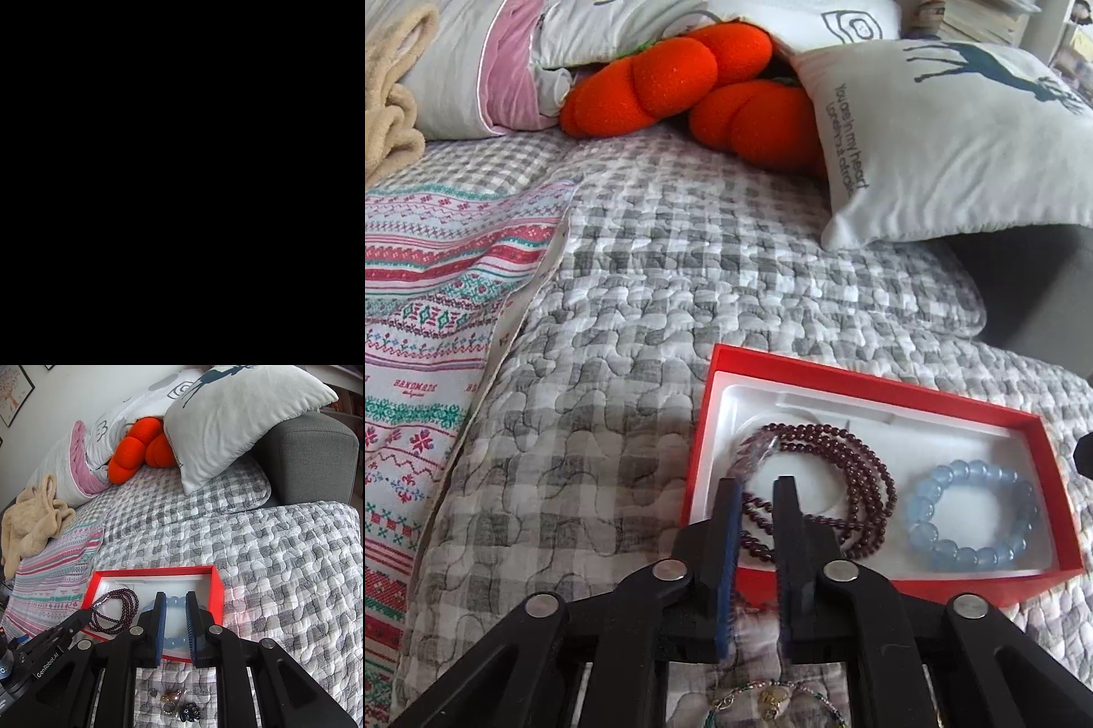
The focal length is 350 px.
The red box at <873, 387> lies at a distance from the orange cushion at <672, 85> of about 20.0 inches.
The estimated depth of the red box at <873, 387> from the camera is 7.1 inches.
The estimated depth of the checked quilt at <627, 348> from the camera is 9.5 inches.
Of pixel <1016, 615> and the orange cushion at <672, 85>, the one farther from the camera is the orange cushion at <672, 85>.
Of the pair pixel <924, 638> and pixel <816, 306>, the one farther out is pixel <816, 306>.
